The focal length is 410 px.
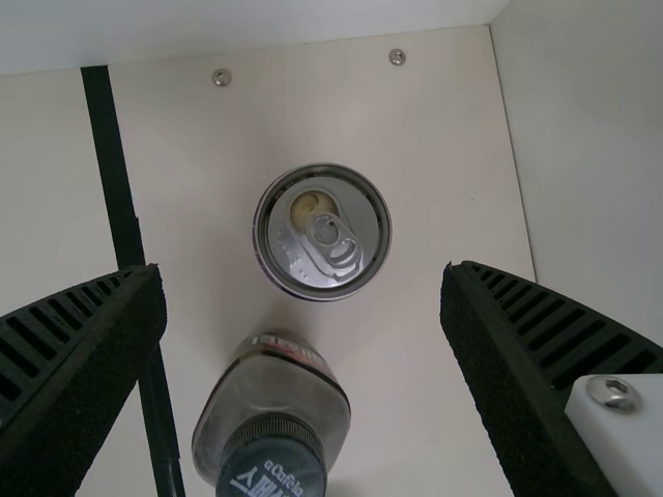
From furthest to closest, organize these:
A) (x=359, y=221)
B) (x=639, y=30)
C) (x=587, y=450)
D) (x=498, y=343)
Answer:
(x=639, y=30) > (x=359, y=221) > (x=498, y=343) > (x=587, y=450)

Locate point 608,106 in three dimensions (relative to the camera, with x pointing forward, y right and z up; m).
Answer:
(0.242, 0.166, 0.085)

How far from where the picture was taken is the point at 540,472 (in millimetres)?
63

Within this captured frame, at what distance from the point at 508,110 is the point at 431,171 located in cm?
8.5

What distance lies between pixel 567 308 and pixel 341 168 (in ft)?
0.330

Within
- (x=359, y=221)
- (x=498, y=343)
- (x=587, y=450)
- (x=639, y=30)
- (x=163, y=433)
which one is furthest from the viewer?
(x=163, y=433)

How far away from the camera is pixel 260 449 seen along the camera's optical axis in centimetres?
14.2

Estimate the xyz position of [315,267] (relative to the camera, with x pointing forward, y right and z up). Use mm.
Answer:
(161, -7, -8)

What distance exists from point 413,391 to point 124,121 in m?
0.298

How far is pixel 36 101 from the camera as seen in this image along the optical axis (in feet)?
0.939

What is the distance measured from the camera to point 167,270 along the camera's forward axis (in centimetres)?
29.5

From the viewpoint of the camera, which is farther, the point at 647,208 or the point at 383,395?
the point at 383,395

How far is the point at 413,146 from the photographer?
0.323 m

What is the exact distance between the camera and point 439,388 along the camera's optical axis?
32.1 cm

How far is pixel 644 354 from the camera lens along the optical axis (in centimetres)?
7.2

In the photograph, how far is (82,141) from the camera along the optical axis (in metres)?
0.290

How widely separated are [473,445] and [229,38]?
363 millimetres

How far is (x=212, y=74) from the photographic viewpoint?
303 mm

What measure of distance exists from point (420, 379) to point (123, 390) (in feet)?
0.870

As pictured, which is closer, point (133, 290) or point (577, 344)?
point (577, 344)

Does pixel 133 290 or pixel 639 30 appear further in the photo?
pixel 639 30

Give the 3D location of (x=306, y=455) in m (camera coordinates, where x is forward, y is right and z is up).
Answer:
(0.145, -0.009, -0.074)

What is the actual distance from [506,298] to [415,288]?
0.229 m
